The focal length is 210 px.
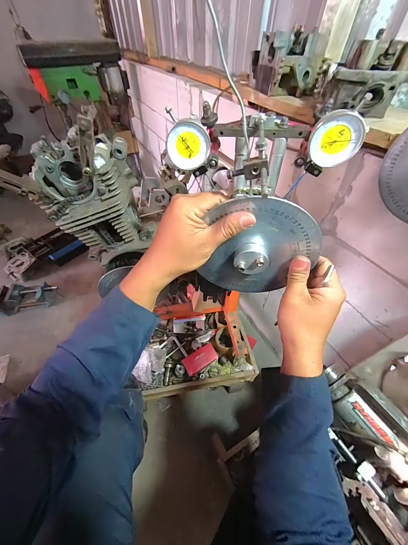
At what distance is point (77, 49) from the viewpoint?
1.39m

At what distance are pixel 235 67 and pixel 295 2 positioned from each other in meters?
0.34

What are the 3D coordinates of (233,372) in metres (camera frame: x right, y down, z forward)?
(0.116, 0.386, 0.835)

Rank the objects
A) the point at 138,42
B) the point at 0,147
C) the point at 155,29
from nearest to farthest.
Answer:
the point at 0,147, the point at 155,29, the point at 138,42

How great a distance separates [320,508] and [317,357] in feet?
0.55

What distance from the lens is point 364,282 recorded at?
0.56 metres

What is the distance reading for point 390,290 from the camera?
19.95 inches

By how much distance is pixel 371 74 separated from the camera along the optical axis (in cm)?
34.3

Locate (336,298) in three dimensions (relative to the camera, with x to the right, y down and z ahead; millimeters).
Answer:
(158, 31, 255)

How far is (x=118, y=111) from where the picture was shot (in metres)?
2.05

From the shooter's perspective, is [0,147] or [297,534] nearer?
[297,534]

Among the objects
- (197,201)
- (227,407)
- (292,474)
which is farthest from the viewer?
(227,407)

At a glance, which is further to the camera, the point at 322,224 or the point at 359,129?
the point at 322,224

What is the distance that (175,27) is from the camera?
1177 millimetres

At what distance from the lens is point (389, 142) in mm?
344

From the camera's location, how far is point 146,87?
61.12 inches

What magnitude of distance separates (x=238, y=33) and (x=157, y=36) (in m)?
0.95

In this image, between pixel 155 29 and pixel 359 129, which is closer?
pixel 359 129

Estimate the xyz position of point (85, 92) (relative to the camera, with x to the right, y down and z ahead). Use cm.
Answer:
(-85.3, -129.1, 154.3)

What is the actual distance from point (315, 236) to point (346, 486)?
527mm

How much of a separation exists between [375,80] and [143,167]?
2.42 metres

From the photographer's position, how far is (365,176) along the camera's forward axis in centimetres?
47.1

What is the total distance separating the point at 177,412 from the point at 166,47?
2.09m
